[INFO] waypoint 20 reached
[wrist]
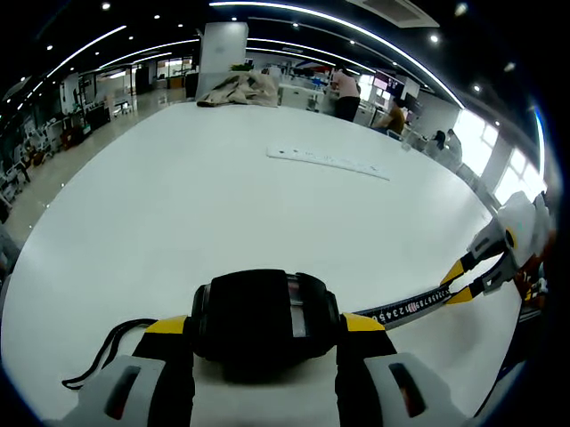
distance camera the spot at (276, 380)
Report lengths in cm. Around 11.0 centimetres.
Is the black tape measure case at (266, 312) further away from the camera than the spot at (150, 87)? No.
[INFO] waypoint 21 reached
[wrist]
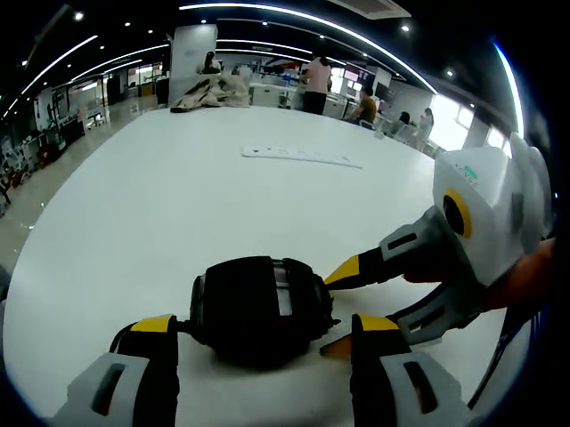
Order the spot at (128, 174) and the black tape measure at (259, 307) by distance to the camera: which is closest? The black tape measure at (259, 307).
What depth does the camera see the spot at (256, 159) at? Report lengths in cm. Around 35.6 centimetres.
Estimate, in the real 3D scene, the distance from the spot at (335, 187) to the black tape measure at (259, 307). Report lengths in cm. Around 30.2 centimetres.
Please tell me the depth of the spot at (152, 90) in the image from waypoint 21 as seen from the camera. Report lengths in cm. Around 353.8 centimetres.
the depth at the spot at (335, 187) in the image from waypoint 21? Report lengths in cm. Around 33.1 centimetres.
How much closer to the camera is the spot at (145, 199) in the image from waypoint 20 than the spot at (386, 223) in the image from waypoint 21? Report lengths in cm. 6.0 centimetres.
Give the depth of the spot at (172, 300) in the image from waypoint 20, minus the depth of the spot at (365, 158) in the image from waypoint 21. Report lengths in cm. -35.8 centimetres.
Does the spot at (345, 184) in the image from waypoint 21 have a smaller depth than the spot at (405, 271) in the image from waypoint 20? No.
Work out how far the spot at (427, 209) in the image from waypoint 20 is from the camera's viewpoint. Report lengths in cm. Around 34.6 centimetres.
